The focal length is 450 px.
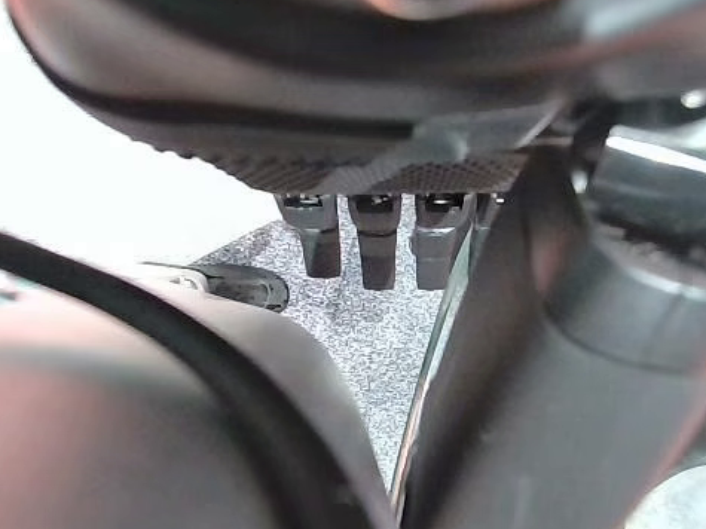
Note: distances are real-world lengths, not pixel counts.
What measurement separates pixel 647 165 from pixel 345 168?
41 mm

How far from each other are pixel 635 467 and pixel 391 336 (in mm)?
594

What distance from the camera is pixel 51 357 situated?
9.2cm

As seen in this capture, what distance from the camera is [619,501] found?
60 millimetres

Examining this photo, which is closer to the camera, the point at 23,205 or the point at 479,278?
the point at 479,278

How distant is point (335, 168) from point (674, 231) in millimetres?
47

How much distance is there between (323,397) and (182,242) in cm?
55.3

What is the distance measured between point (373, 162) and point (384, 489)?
54mm

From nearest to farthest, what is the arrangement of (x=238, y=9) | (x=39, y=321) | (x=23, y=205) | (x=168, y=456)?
1. (x=238, y=9)
2. (x=168, y=456)
3. (x=39, y=321)
4. (x=23, y=205)

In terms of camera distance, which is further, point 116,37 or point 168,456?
point 168,456

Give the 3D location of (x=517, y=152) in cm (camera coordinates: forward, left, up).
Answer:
(6.7, -2.5, 1.6)

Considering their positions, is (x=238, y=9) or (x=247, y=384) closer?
(x=238, y=9)

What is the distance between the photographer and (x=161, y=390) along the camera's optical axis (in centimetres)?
8.5

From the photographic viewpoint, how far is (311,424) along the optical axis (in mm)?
78

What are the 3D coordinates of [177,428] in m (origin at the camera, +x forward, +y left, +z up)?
(0.079, 0.030, -0.029)

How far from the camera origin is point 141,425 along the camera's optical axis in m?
0.078

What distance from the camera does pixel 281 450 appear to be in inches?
2.97

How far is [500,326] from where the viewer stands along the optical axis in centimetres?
6.1

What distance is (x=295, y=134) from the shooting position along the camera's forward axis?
0.060m

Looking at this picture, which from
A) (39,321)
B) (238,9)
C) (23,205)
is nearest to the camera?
(238,9)

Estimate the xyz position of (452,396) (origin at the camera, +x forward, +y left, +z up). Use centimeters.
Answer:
(7.0, -1.6, -2.1)

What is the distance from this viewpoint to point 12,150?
1.893 feet
